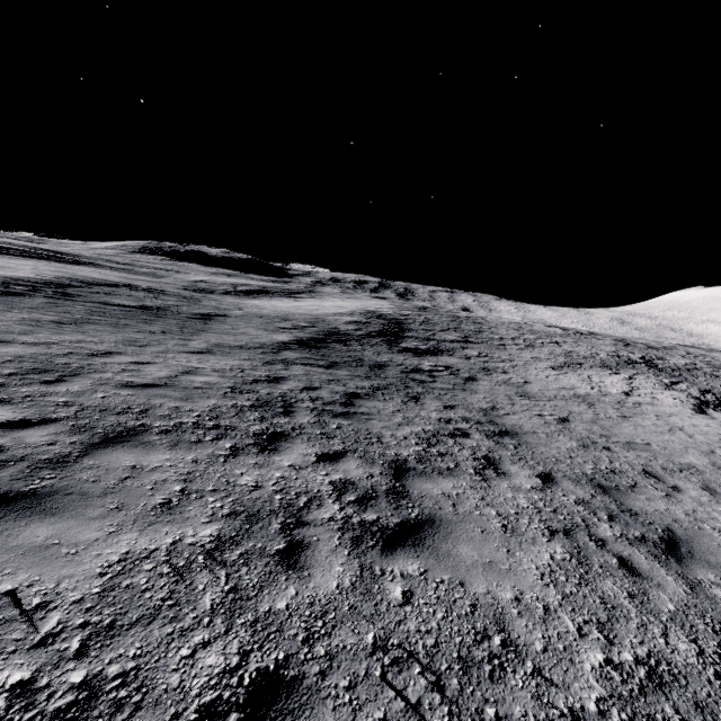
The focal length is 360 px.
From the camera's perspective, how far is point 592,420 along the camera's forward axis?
12.0m

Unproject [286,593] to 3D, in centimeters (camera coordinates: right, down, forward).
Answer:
(-61, 192, 298)

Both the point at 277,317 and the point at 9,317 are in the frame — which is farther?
the point at 277,317

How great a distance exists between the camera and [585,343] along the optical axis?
109 ft

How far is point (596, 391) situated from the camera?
17.2 m

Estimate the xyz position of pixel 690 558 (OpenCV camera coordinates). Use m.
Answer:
(4.52, 2.71, 4.95)

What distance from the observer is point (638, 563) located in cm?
454

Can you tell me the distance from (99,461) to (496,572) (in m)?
4.67

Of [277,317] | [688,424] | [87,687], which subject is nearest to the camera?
[87,687]

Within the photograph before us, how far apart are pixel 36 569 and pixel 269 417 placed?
14.1 ft

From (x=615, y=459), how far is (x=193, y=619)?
9583 millimetres

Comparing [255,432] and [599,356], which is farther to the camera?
[599,356]

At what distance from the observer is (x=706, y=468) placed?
9086 mm

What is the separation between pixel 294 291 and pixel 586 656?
4444 centimetres

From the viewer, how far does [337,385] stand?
419 inches

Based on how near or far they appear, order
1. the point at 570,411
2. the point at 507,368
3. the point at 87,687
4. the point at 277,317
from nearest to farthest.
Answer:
the point at 87,687 < the point at 570,411 < the point at 507,368 < the point at 277,317

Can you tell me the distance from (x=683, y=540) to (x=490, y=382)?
10250mm

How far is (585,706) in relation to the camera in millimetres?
2576

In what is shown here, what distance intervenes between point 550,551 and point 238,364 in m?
8.91

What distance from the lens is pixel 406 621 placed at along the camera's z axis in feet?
9.72

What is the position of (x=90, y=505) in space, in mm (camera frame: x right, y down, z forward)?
(-2631, 1412, 3516)

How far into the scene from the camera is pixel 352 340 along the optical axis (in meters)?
19.2

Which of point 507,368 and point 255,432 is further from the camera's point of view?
point 507,368
